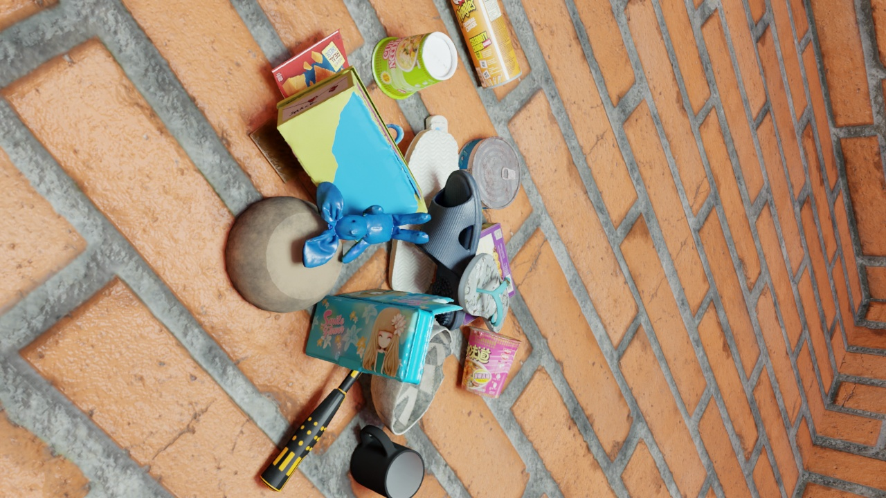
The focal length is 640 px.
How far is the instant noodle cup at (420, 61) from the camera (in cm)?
97.7
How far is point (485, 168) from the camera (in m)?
1.12
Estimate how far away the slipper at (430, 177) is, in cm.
102.8
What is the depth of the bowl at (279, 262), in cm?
86.1
